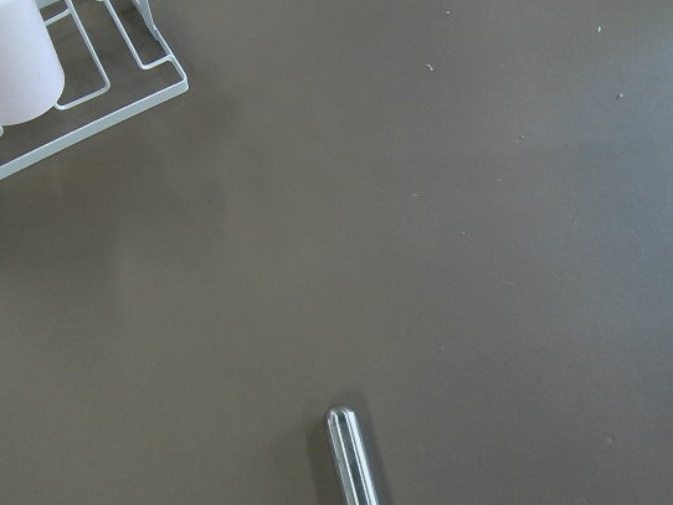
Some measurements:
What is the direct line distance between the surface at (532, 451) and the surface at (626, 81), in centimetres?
34.4 cm
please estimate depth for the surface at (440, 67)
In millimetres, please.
511 mm
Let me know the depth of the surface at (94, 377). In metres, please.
0.398 m
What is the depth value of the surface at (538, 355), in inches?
17.5 in
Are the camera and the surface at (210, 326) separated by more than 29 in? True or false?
false
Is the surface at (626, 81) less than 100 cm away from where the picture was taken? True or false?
true
